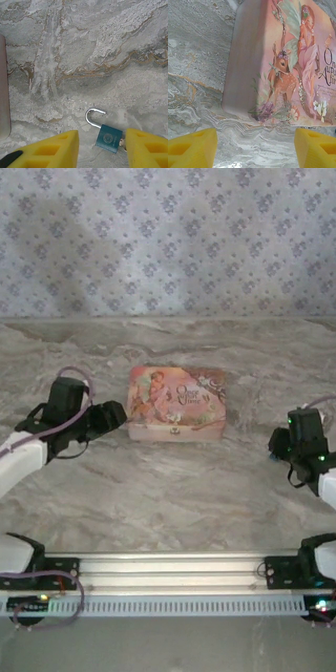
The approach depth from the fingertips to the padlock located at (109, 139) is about 0.040 m.
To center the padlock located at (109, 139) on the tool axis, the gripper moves 0.008 m right and 0.046 m down.
